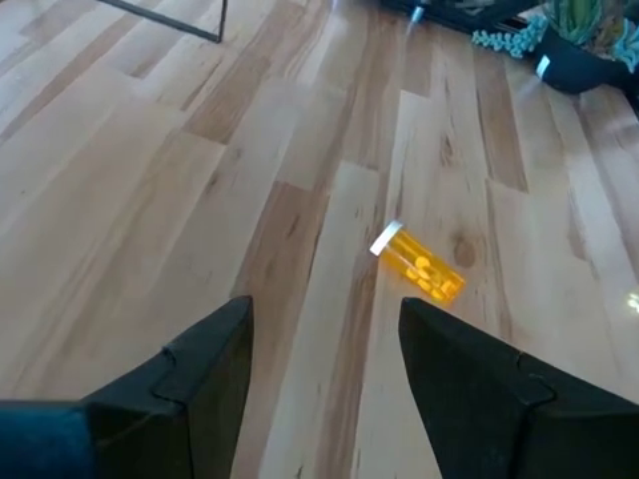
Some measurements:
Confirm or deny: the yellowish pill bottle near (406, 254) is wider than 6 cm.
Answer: no
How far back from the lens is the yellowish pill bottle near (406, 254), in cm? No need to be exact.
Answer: about 30 cm
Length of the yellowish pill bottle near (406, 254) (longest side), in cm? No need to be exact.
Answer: about 6 cm
